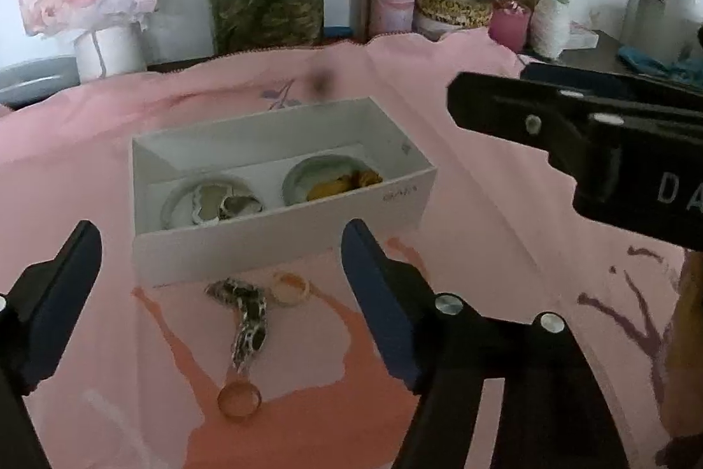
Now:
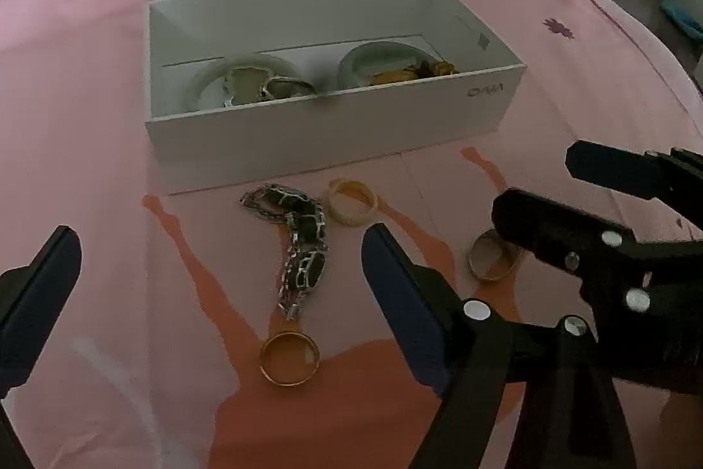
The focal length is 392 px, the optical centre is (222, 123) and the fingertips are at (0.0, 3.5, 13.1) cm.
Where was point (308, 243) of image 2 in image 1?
[253, 320]
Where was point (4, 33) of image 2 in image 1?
[12, 146]
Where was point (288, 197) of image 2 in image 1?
[238, 287]
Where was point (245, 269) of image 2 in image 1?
[208, 339]
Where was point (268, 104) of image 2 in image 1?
[223, 223]
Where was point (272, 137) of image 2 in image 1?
[224, 246]
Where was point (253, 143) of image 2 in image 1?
[211, 250]
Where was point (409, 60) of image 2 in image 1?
[344, 169]
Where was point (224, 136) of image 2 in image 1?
[192, 244]
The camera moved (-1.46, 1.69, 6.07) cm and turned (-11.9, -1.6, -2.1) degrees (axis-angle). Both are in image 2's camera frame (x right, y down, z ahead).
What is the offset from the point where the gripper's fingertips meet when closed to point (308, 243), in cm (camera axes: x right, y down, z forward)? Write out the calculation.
Match in image 1: (253, 320)
Lens distortion: large, but it has little effect on this depth
With the camera's turn undone = (253, 320) rotated by (11.9, 1.6, 2.1) degrees = (256, 228)
Disparity in x = 256 - 308 = -52 px
Pixels from centre = 256 - 222 = 34 px
Depth = (focal length × move right - pixels from centre × move ahead) / disparity = (392 × (-1.46) - 34 × 6.07) / (-52) = (-572.32 - 206.38) / (-52) = -778.7 / (-52) = 15.0 cm
Right of the camera ≈ 3.5 cm
Down from the camera ≈ 4.8 cm
From the fingertips = (right, down, depth) - fingertips = (3.5, 4.8, 15.0) - (0.0, 3.5, 13.1) = (3.5, 1.3, 1.9) cm
Between the fingers? maybe
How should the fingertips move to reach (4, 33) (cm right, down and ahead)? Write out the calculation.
Match in image 1: (12, 146)
Lens distortion: too large to triangulate
Estimated depth ≈ 26.7 cm
Right of the camera ≈ -17.1 cm
Down from the camera ≈ -7.0 cm
From the fingertips = (right, down, depth) - fingertips = (-17.1, -7.0, 26.7) - (0.0, 3.5, 13.1) = (-17.1, -10.5, 13.6) cm
Between the fingers? no
